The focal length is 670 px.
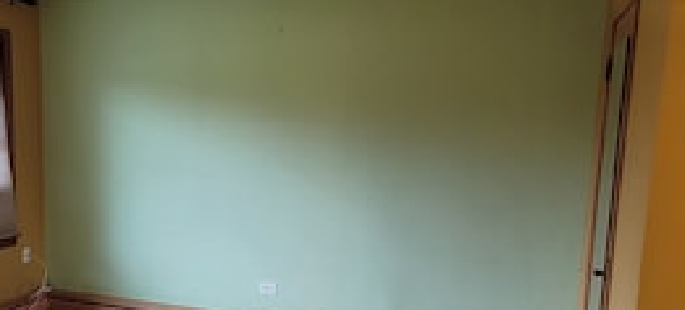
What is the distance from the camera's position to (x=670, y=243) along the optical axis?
2.04m

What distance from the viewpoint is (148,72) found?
4567 mm

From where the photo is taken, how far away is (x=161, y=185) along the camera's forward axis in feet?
15.1

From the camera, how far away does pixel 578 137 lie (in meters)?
3.88

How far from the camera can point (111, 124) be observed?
468 centimetres

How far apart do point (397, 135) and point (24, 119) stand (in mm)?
2678

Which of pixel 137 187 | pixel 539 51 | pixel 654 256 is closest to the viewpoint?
pixel 654 256

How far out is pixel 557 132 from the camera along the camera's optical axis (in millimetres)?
3911

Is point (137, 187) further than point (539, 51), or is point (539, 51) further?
point (137, 187)

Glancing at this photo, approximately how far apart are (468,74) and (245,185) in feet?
5.11

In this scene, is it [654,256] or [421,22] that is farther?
[421,22]

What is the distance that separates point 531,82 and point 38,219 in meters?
3.56

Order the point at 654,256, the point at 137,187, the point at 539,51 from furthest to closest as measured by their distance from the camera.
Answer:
the point at 137,187 > the point at 539,51 > the point at 654,256

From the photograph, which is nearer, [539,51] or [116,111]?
[539,51]

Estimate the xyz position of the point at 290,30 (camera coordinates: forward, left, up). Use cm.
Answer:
(429, 35, 77)

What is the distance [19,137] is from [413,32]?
9.29 ft

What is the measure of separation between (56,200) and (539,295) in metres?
3.44

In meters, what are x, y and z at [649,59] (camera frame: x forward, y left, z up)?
(2.34, -0.97, 0.30)

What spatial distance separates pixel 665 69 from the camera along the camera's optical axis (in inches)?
80.1

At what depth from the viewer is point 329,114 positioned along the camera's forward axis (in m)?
4.24

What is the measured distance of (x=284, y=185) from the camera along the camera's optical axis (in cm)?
434

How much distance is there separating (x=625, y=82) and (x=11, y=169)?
12.5ft

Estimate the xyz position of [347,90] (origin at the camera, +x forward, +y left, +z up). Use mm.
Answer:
(4209, -8, 382)
